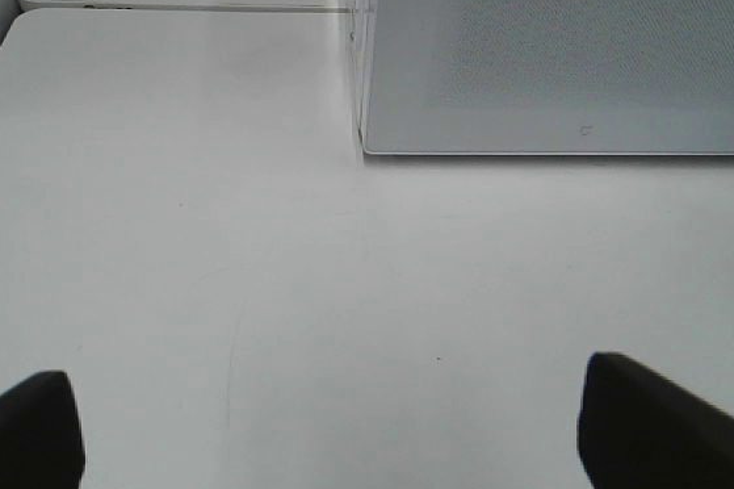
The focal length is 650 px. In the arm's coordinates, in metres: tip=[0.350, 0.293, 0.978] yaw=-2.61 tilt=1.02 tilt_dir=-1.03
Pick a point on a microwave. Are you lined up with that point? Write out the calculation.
Microwave: pixel (464, 70)
Going straight down, the gripper lands: below the picture
Gap right in the picture: about 0.103 m
Gap up in the picture: about 0.377 m
Picture right, in the arm's axes = (cos(yaw), sin(yaw)) = (cos(-2.61), sin(-2.61)) = (-0.862, -0.507)
Picture up, in the arm's axes = (-sin(yaw), cos(yaw)) = (0.507, -0.862)
Move = gap right * picture right + gap up * picture up = 0.103 * (-0.862, -0.507) + 0.377 * (0.507, -0.862) = (0.102, -0.377) m
New position = tip + move = (0.350, 0.293) + (0.102, -0.377) = (0.452, -0.084) m
Length of the move = sqrt(0.102^2 + (-0.377)^2) = 0.391 m
Lined up (within 0.02 m)? 0.391 >= 0.02, so no
